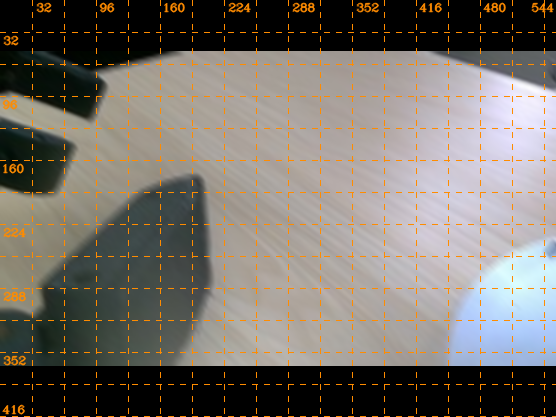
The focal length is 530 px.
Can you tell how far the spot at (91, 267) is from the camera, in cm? 7.3 cm
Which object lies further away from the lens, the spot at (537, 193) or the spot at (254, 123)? the spot at (254, 123)
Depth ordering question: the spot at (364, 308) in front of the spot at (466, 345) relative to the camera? no
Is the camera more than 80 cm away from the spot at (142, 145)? no
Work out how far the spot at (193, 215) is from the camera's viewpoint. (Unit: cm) 9.3 cm
